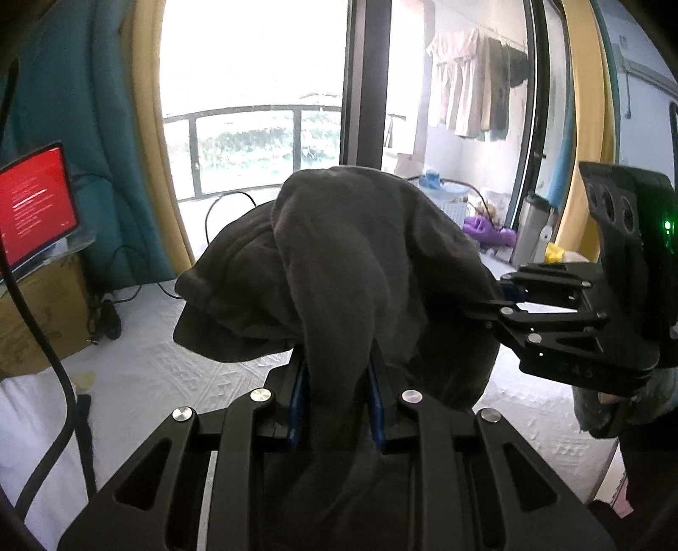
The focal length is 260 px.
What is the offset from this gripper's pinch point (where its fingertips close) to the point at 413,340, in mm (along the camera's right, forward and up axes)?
(42, 4, 2)

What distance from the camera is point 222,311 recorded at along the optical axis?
112 mm

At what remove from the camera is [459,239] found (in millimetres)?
164

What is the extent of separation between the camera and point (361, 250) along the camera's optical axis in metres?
0.118

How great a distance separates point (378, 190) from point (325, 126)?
6.557 ft

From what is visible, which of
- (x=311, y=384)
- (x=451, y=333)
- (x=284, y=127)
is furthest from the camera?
(x=284, y=127)

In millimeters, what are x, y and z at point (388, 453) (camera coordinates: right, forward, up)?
(16, 67, -54)

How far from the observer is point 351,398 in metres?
0.098

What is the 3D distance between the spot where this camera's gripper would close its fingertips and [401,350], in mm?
34

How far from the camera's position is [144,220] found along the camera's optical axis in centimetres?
31.4

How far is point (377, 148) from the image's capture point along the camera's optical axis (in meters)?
0.497

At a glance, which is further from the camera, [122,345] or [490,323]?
[122,345]

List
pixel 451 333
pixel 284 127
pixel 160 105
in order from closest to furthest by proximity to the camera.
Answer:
pixel 451 333 → pixel 160 105 → pixel 284 127

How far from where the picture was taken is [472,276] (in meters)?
0.148

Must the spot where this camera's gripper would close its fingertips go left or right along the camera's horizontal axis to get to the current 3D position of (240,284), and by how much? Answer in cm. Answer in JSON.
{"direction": "left", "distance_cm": 4.3}

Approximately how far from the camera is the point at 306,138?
5.807 ft

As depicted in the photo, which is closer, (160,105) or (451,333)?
(451,333)

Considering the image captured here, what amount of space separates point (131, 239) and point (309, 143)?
5.797 feet

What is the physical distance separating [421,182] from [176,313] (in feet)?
1.599

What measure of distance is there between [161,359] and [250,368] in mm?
121

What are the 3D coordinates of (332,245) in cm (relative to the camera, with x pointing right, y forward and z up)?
(-0.2, 11.1, 1.5)

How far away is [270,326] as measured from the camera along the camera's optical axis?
11.5cm

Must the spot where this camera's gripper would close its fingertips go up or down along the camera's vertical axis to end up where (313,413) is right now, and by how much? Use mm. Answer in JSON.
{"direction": "down", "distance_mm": 19}

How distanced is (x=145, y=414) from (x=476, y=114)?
5.733 feet

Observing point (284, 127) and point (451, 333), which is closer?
point (451, 333)

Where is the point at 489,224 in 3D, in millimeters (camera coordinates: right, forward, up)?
(353, 520, 130)

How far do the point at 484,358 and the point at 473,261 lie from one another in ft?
0.204
